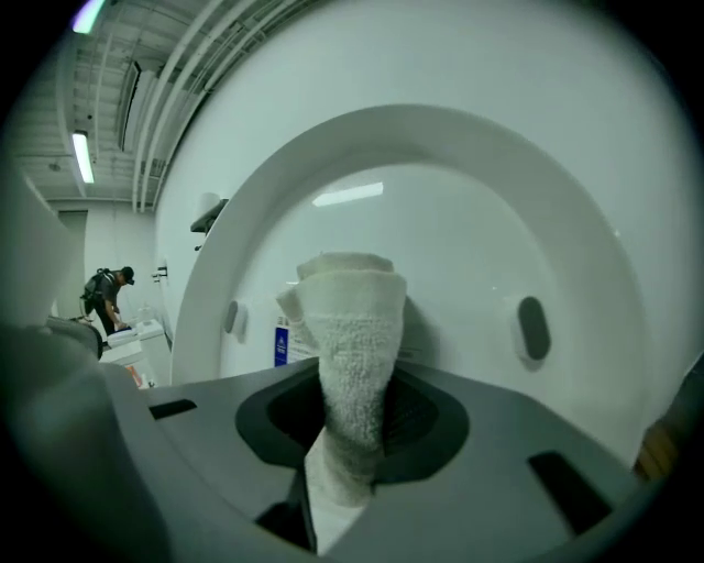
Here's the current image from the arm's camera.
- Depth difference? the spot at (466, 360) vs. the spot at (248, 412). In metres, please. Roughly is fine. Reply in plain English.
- 0.05 m, approximately.
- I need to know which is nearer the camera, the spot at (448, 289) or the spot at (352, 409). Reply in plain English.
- Looks like the spot at (352, 409).
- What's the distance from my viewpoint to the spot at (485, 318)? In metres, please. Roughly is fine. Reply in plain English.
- The depth is 0.09 m.
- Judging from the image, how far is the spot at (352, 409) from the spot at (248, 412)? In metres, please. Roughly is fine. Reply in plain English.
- Straight line: 0.05 m.
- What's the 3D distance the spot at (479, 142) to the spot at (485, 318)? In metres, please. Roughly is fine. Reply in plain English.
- Straight line: 0.12 m.
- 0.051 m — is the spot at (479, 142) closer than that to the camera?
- no
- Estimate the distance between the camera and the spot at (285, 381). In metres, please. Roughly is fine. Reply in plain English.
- Its depth is about 0.06 m.
